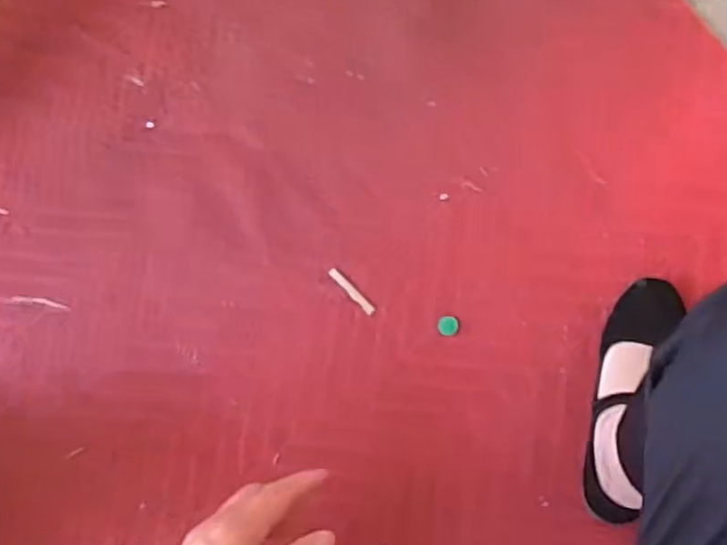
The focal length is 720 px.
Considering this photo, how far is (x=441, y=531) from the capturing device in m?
0.72

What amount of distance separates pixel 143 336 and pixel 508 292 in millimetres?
409

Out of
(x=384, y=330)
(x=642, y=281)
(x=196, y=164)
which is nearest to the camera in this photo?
(x=642, y=281)

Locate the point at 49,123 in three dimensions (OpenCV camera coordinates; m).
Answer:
(-0.351, -0.167, 0.888)

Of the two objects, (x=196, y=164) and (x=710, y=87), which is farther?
(x=196, y=164)

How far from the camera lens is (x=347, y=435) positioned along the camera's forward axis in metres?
0.77

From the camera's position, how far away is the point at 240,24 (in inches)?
34.39

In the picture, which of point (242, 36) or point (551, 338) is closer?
point (551, 338)

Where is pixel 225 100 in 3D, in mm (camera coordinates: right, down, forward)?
(-152, -195, 869)

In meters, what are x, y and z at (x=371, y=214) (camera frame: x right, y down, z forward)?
(0.013, -0.063, 0.804)

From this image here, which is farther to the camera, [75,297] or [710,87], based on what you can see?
[75,297]

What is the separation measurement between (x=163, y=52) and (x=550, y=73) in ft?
1.45

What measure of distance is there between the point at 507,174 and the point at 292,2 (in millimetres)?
322

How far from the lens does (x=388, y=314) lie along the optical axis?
782mm

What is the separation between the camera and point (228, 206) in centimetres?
84.6

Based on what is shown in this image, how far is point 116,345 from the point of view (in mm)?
843

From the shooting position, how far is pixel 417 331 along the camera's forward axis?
30.35 inches

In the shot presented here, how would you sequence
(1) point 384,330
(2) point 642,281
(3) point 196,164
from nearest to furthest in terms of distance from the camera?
1. (2) point 642,281
2. (1) point 384,330
3. (3) point 196,164

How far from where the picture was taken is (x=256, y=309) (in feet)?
2.67

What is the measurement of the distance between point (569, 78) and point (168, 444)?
595 millimetres

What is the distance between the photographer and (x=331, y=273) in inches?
31.61

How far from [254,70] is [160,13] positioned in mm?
127

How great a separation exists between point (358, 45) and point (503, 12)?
168 mm
